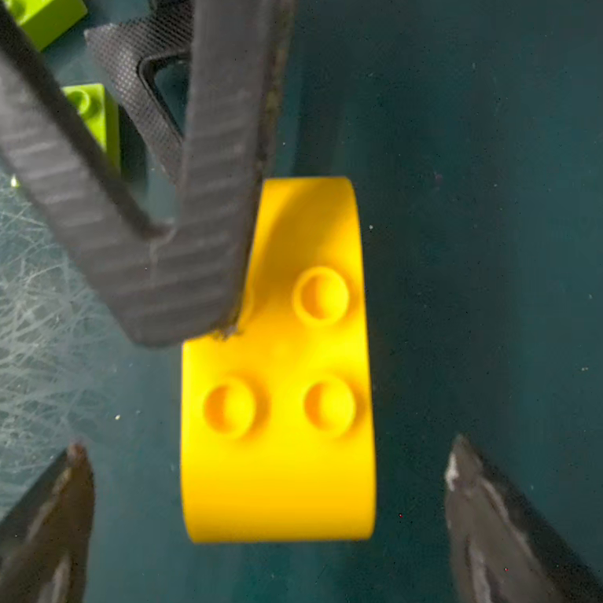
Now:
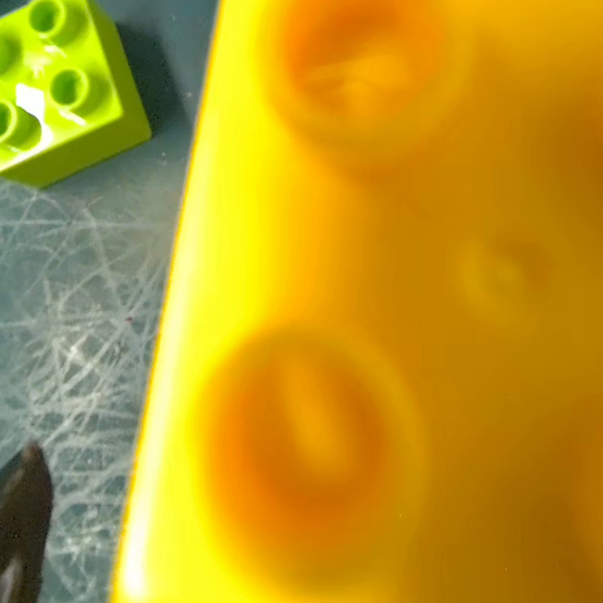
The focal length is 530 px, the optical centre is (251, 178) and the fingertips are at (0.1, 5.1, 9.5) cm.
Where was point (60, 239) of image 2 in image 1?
[41, 236]
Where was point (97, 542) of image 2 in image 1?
[9, 439]
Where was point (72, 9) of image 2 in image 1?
[94, 100]
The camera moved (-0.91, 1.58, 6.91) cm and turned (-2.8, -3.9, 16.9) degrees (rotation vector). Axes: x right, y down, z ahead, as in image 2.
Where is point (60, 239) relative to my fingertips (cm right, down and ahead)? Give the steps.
Match in image 1: (41, 236)
Lens distortion: small
Without the rotation = (41, 236) rotated by (2.8, 3.9, -16.9) degrees = (104, 261)
Disparity in x = 104 − 60 = 44 px
Pixels from centre = 104 − 251 = -147 px
Depth = (focal length × move right − pixels from centre × move ahead) / disparity = (530 × (-0.91) − (-147) × 6.91) / 44 = (-482.3 − (-1015.77)) / 44 = 533.47 / 44 = 12.1 cm
Right of the camera = (x − centre x) × depth / focal length = (60 − 251) × 12.1 / 530 = -4.4 cm
Down from the camera = (y − centre y) × depth / focal length = (239 − 178) × 12.1 / 530 = 1.4 cm
Offset = (right, down, depth) − fingertips = (-4.4, 1.4, 12.1) − (0.1, 5.1, 9.5) = (-4.5, -3.7, 2.6) cm
If I closed now, would that point be between the fingertips? no
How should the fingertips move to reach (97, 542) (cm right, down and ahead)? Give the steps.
Match in image 1: (9, 439)
Lens distortion: small
Without the rotation = (9, 439) rotated by (2.8, 3.9, -16.9) degrees = (134, 453)
Disparity in y = 453 − 542 = -89 px
Pixels from centre = 453 − 178 = 275 px
Depth = (focal length × move down − pixels from centre × move ahead) / disparity = (530 × 1.58 − 275 × 6.91) / (-89) = (837.4 − 1900.25) / (-89) = -1062.85 / (-89) = 11.9 cm
Right of the camera ≈ -3.5 cm
Down from the camera ≈ 7.6 cm
Offset = (right, down, depth) − fingertips = (-3.5, 7.6, 11.9) − (0.1, 5.1, 9.5) = (-3.6, 2.5, 2.4) cm
If I closed now, would that point be between the fingertips? no
